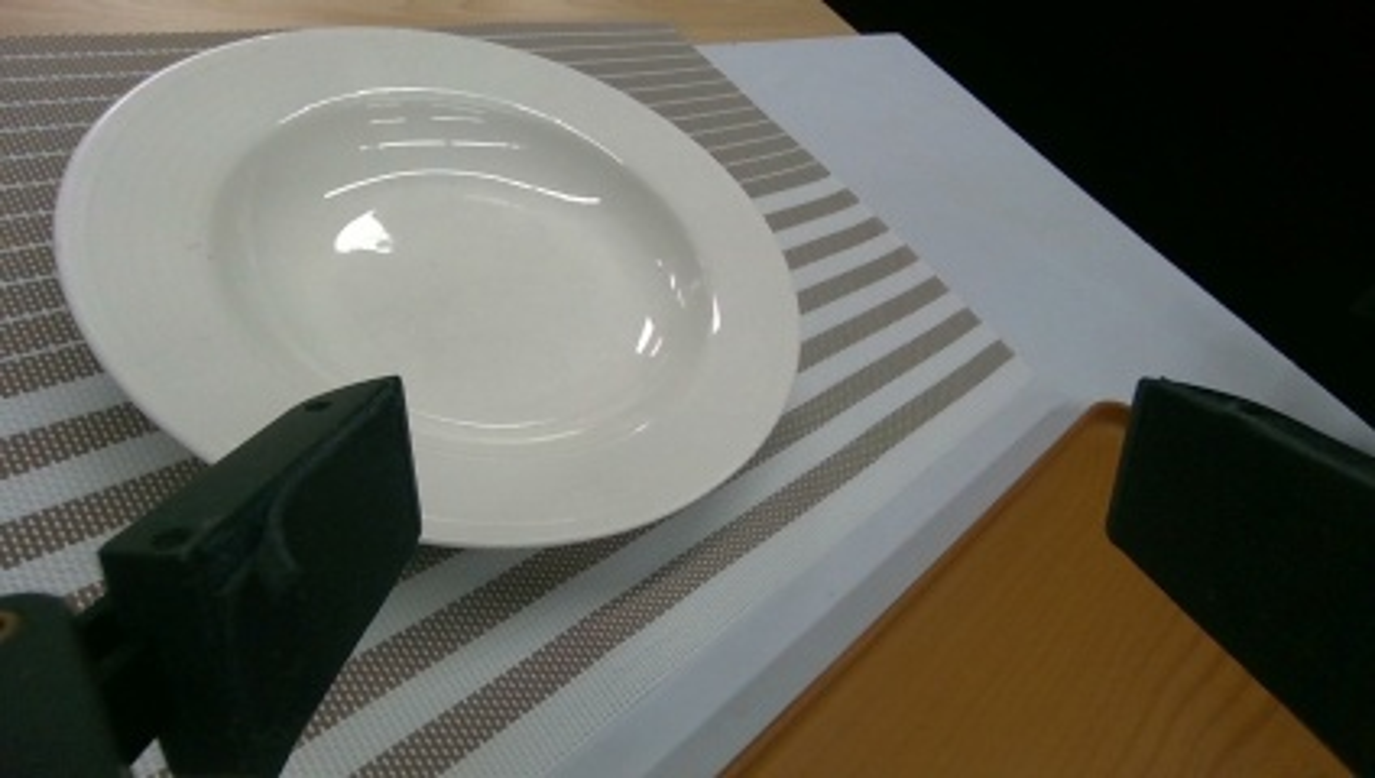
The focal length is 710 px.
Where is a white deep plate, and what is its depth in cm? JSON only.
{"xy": [364, 202], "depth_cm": 24.0}
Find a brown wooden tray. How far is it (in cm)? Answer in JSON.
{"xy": [1032, 669], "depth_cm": 23.5}
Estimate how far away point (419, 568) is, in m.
0.185
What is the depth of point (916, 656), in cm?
22.1
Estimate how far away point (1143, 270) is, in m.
0.464
